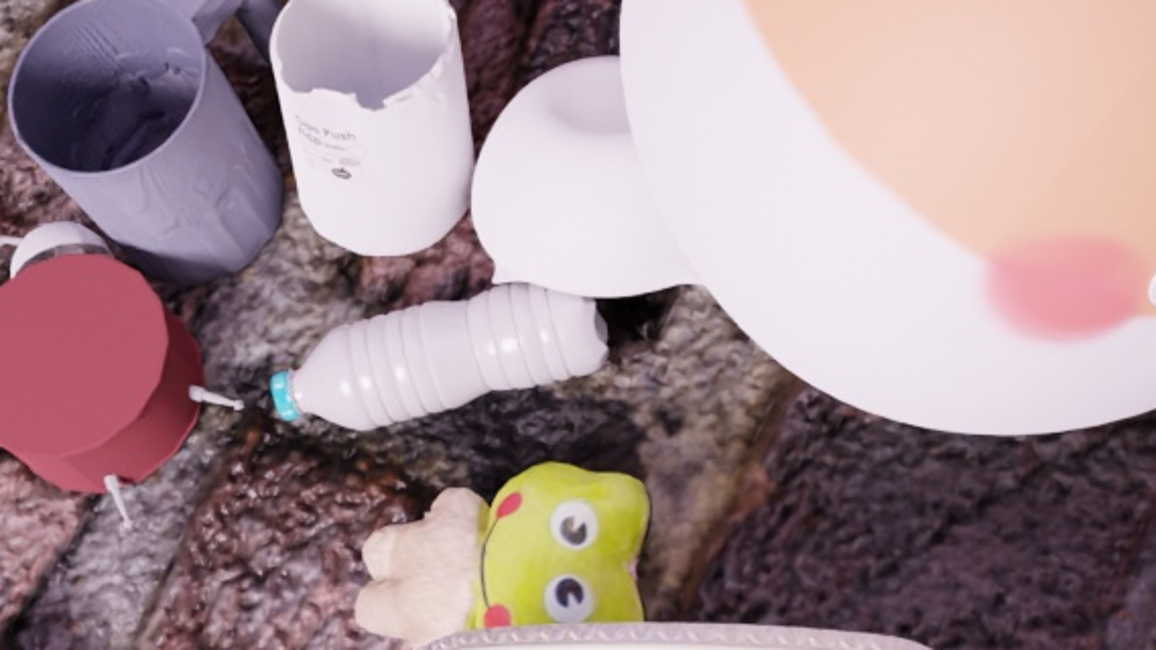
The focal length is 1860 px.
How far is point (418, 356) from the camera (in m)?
0.73
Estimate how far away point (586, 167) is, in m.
0.71
